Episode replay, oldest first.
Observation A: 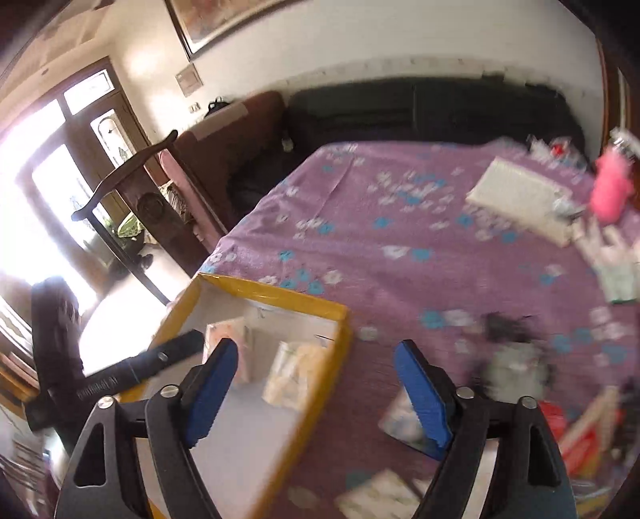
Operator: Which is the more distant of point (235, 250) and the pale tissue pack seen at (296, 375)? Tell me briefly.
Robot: Point (235, 250) sits farther back.
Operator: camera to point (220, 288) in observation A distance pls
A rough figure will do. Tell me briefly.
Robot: The depth is 328 mm.
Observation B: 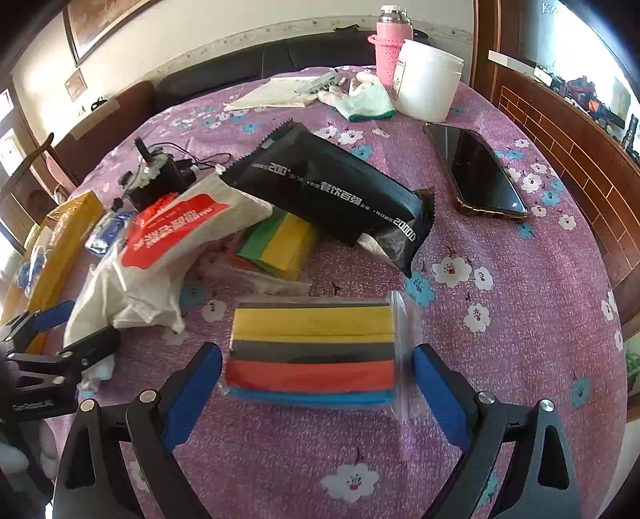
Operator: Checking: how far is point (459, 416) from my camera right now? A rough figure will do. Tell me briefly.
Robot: Estimated at 62 mm.
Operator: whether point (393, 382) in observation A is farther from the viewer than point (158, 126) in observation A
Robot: nope
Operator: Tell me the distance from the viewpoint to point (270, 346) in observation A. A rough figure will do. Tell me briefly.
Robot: Looks like 266 mm.
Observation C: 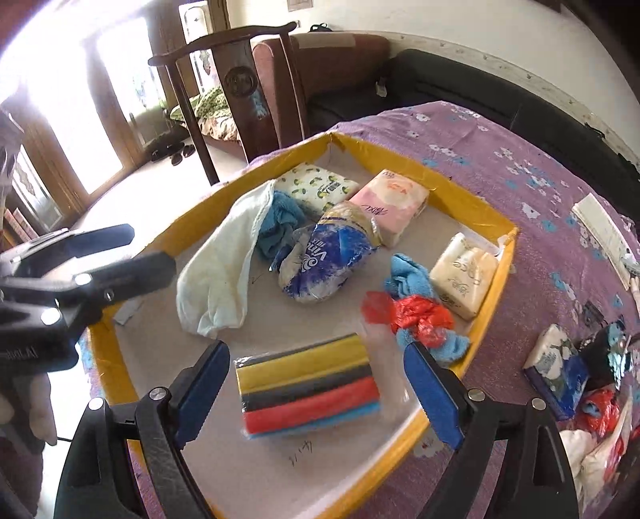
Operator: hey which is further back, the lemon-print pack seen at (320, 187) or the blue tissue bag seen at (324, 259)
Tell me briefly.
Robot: I'd go with the lemon-print pack.
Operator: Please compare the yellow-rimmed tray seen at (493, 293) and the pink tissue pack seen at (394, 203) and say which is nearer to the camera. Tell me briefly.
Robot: It looks like the yellow-rimmed tray is nearer.
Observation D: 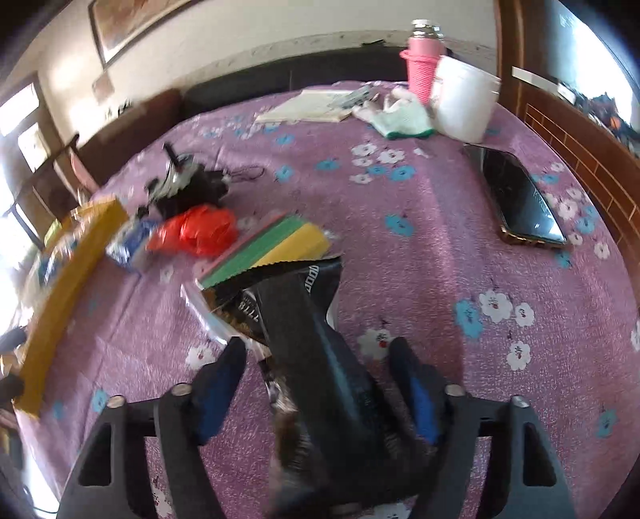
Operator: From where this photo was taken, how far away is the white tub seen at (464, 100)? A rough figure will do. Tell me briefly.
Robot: Looks like 193 mm.
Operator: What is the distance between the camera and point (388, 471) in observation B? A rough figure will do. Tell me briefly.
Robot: The camera is 87 mm from point (388, 471) in observation B.
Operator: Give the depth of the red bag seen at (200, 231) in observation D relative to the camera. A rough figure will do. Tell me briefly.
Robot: 159 mm from the camera.
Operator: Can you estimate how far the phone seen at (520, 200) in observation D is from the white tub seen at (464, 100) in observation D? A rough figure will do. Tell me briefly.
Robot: Close to 140 mm.
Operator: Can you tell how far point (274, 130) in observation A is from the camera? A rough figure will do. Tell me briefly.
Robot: I'd estimate 1425 mm.
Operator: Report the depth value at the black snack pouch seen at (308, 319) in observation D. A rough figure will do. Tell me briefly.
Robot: It's roughly 98 mm from the lens.
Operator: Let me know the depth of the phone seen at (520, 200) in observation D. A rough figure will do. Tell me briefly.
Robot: Depth: 161 mm.
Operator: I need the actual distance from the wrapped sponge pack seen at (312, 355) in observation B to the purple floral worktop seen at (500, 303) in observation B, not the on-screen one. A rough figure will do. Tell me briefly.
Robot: Around 123 mm.
